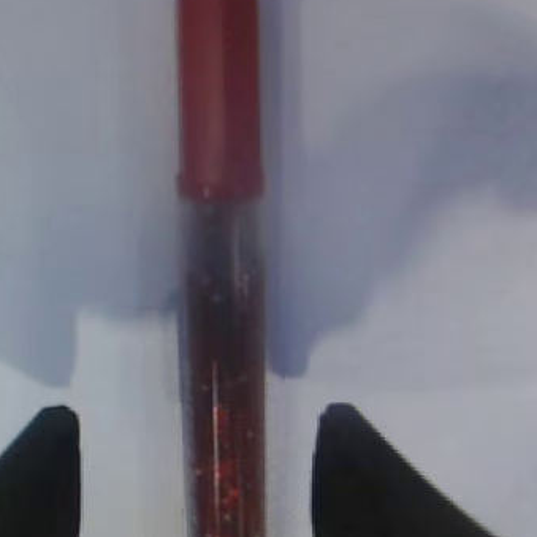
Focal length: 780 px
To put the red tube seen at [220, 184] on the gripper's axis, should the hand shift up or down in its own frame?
up

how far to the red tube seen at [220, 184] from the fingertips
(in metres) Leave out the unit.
0.043

